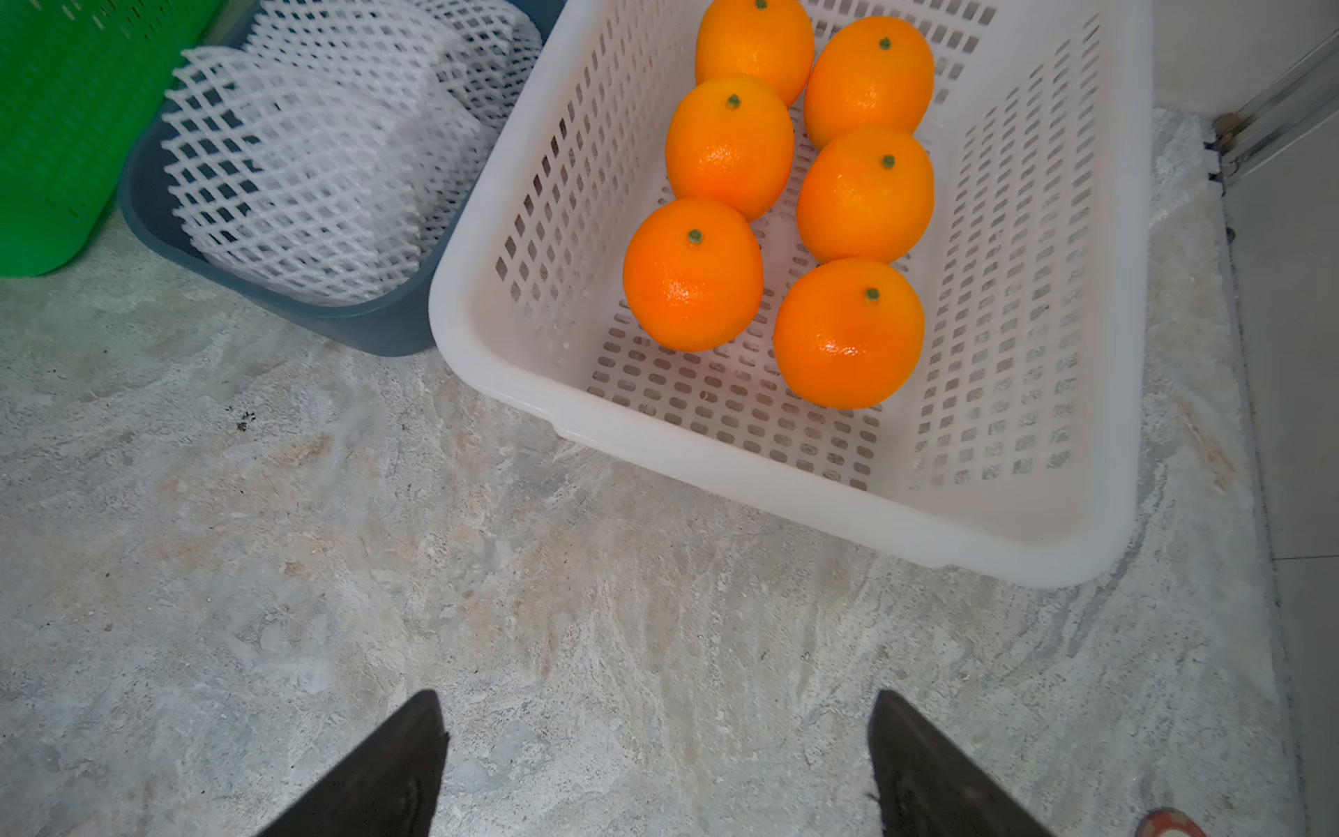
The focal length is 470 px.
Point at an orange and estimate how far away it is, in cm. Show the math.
Pixel: (732, 134)
Edges: (672, 122), (791, 163)
Apparent span = sqrt((791 - 672)^2 + (163 - 122)^2) = 126 px
Actual span: about 7.1 cm
Distance = focal length * actual span / apparent span = 470 * 7.1 / 126 = 26.5 cm
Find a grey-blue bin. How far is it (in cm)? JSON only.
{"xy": [383, 326], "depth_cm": 23.6}
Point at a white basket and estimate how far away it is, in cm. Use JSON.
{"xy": [983, 475], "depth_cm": 21.9}
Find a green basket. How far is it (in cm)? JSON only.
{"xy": [91, 56], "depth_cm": 27.1}
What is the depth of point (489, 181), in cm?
18.8
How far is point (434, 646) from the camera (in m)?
0.243
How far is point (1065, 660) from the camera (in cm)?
25.7
